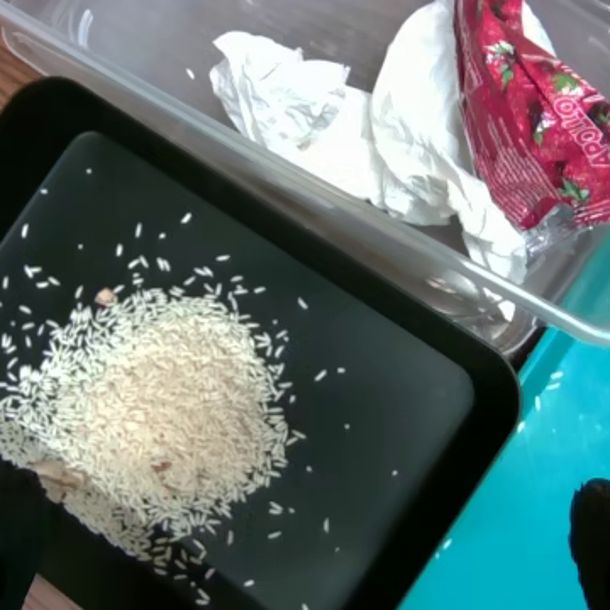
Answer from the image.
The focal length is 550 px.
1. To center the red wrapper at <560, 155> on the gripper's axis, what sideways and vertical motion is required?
right 9.5 centimetres, then up 3.2 centimetres
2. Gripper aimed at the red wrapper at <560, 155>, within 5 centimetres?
no
